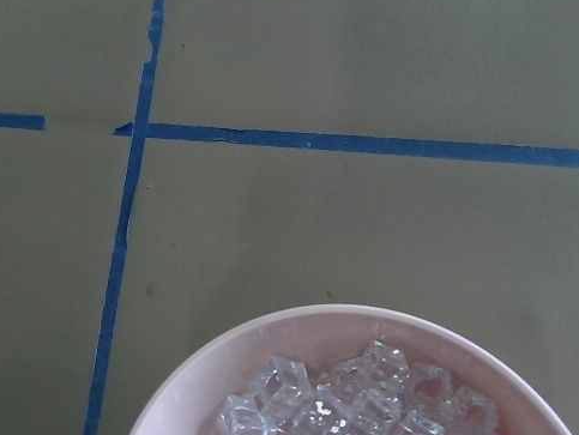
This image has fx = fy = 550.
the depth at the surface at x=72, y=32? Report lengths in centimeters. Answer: That's 39.3 centimeters.
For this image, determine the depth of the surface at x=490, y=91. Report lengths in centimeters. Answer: Around 32.0 centimeters.
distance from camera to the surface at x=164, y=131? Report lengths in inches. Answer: It's about 14.4 inches away.
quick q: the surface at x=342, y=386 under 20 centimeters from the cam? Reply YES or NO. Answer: NO
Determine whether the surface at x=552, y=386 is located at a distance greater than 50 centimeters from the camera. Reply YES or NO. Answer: NO
